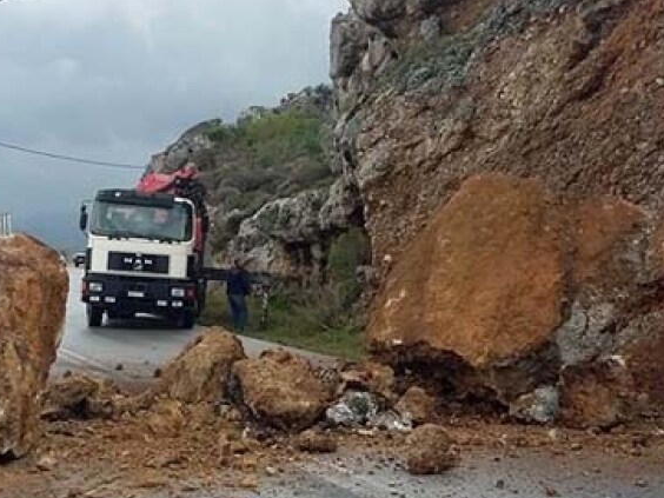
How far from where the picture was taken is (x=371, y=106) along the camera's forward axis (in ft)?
71.8

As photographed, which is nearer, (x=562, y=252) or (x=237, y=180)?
(x=562, y=252)

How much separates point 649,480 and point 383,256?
11.3 meters

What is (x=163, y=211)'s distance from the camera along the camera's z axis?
83.0 ft

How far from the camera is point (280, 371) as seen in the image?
11281mm

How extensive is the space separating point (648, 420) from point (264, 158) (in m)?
37.8

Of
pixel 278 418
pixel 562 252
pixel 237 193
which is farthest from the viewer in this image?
pixel 237 193

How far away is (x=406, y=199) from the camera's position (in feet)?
64.8

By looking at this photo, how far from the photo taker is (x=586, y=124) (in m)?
15.8

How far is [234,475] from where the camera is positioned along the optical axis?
30.7 ft

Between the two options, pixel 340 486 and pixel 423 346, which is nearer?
pixel 340 486

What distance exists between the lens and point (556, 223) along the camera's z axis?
13.1m

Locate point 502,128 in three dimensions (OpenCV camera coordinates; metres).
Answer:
(2.49, -1.77, 17.72)

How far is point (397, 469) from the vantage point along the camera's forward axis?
9.60m

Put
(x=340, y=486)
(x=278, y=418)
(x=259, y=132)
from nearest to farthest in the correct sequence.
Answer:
(x=340, y=486)
(x=278, y=418)
(x=259, y=132)

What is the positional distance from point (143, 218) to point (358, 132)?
5.49 m

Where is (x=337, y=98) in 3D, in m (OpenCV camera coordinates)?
(0.13, -3.92, 30.97)

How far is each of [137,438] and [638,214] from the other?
634 centimetres

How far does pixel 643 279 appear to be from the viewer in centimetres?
1270

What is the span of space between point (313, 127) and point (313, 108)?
808 cm

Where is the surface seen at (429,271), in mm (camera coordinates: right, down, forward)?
(1038, 242, 12838)

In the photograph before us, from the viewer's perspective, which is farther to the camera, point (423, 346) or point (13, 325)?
point (423, 346)

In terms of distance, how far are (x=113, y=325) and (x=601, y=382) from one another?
54.7ft
